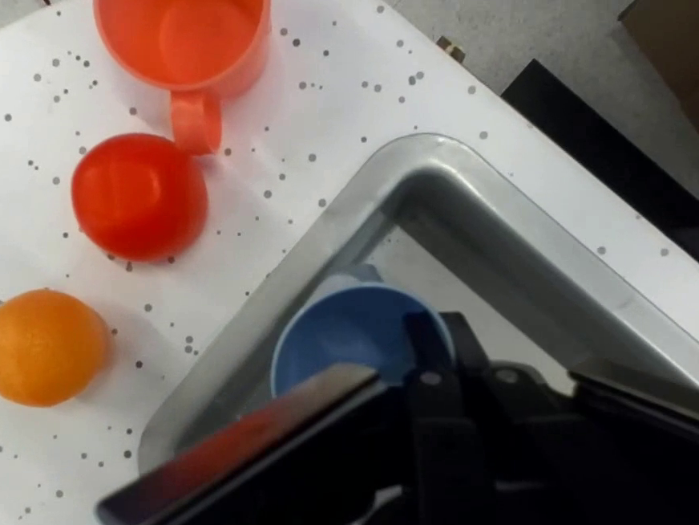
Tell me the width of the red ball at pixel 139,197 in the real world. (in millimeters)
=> The red ball at pixel 139,197 measures 45 millimeters across.
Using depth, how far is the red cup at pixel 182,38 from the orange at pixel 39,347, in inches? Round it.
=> A straight line from the red cup at pixel 182,38 to the orange at pixel 39,347 would be 5 inches long.
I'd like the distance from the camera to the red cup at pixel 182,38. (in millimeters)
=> The distance between the lens and the red cup at pixel 182,38 is 224 millimeters.
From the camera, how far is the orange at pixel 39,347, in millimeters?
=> The orange at pixel 39,347 sits 202 millimeters from the camera.
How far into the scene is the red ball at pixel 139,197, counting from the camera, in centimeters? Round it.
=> The red ball at pixel 139,197 has a depth from the camera of 20 centimeters.
